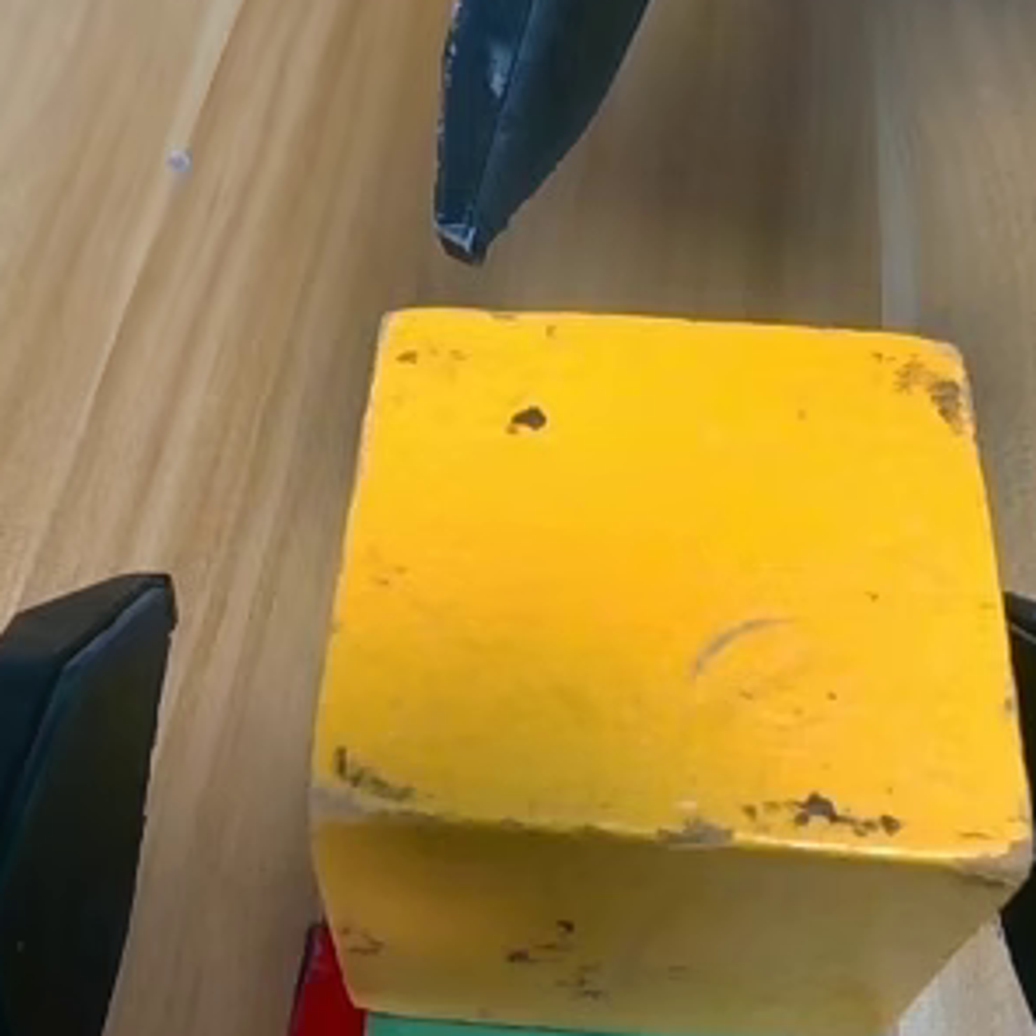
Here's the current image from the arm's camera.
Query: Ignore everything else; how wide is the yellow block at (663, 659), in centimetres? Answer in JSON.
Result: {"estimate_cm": 4.1}
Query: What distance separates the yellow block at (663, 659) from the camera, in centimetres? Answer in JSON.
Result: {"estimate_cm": 8.3}
